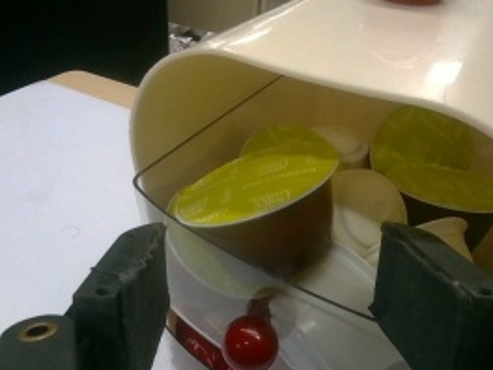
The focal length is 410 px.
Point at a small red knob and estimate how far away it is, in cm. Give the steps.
Location: (251, 342)
Opposite edges: (221, 345), (277, 345)
Size in pixels = 277 - 221 = 56 px
True size ≈ 1.3 cm
Depth = focal length × true size / size in pixels = 410 × 1.3 / 56 = 9.5 cm
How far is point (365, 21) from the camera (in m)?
0.118
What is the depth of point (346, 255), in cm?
12.5
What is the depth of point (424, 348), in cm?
7.8
